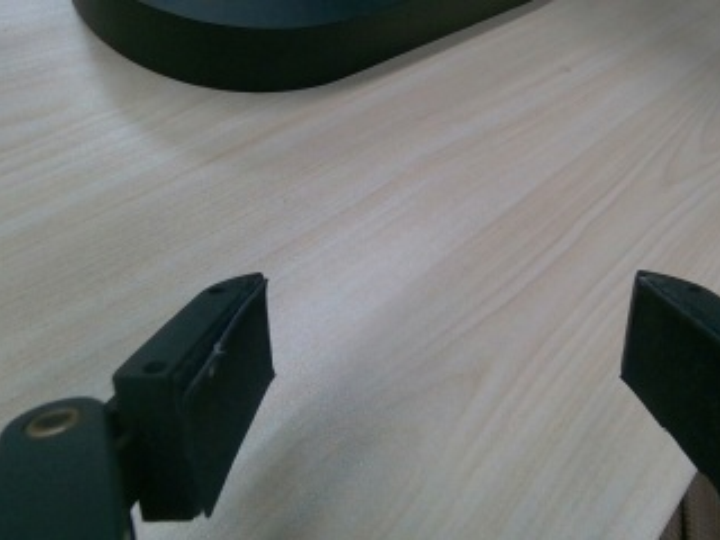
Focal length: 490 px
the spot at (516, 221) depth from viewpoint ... 7.6 inches
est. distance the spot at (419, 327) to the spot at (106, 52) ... 6.6 inches
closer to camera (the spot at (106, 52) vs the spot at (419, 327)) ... the spot at (419, 327)
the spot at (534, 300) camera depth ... 6.9 inches
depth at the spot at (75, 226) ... 6.5 inches
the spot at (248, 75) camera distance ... 7.8 inches
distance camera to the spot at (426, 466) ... 5.6 inches
